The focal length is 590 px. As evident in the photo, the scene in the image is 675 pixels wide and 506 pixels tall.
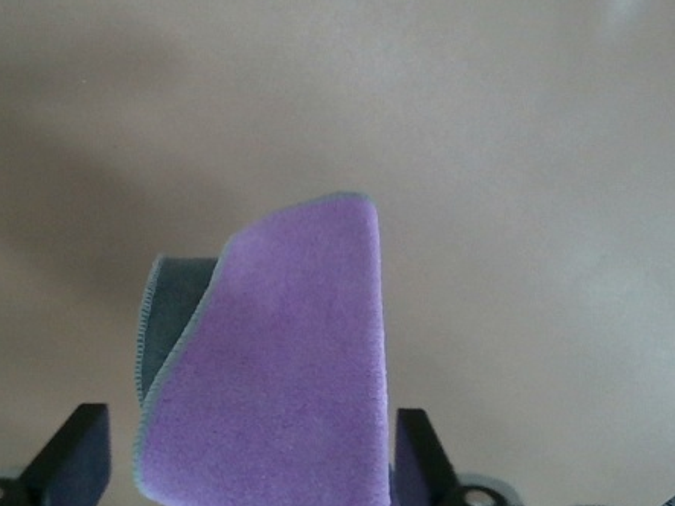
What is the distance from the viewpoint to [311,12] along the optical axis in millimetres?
491

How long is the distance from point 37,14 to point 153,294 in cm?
29.2

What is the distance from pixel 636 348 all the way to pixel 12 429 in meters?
0.866

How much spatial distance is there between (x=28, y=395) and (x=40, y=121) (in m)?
0.303

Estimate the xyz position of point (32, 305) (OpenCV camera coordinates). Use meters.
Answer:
(-0.292, 0.051, 0.545)

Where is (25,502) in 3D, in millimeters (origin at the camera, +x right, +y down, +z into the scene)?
(-60, 48, 110)

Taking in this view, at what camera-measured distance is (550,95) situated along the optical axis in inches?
24.54

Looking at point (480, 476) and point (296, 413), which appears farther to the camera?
point (480, 476)

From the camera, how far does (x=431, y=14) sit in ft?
1.738

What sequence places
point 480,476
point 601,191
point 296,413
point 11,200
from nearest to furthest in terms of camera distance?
point 296,413
point 11,200
point 601,191
point 480,476

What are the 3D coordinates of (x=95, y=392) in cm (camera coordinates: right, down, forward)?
(-26.2, 15.1, 62.5)

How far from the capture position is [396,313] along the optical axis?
0.721m

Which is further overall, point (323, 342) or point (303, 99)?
point (303, 99)

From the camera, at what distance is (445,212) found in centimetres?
66.1

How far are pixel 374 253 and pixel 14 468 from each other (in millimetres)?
601

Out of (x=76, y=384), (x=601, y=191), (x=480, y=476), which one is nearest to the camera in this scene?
(x=76, y=384)

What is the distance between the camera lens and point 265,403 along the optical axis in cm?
20.2

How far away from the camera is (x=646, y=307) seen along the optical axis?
892 millimetres

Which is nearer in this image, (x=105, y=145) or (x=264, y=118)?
(x=105, y=145)

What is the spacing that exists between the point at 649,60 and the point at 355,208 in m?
0.536

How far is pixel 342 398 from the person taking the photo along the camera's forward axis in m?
0.201

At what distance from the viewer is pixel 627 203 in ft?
2.478
